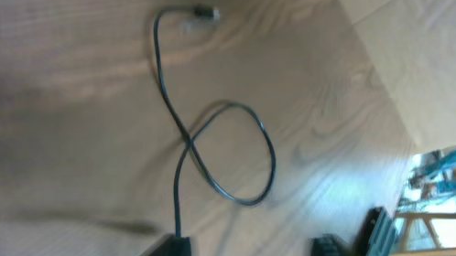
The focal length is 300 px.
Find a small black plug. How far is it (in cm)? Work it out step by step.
Pixel: (207, 12)
Edges: (193, 8), (219, 14)
Size in the image = sqrt((219 - 193)^2 + (14 - 8)^2) = 27 px
Physical size ≈ 4.0 cm
Depth = focal length * physical size / size in the image = 300 * 4.0 / 27 = 44.4 cm
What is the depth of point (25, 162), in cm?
23.5
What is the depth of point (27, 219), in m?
0.23
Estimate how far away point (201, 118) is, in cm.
36.5
